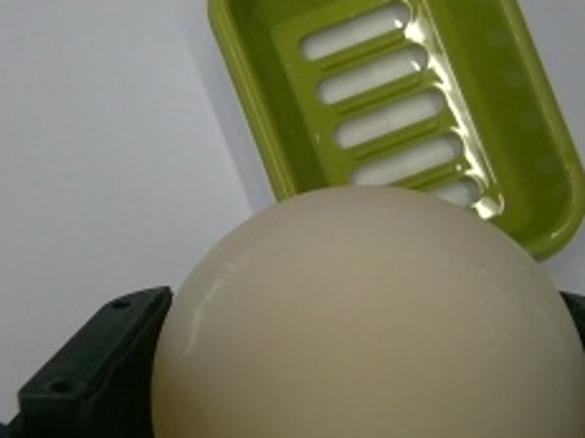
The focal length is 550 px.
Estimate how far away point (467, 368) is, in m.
0.075
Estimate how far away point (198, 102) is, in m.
0.210
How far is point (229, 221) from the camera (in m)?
0.209
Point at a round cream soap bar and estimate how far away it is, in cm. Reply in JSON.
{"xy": [373, 411], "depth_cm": 7.5}
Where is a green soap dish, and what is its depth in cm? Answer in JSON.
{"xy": [388, 72], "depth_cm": 20.4}
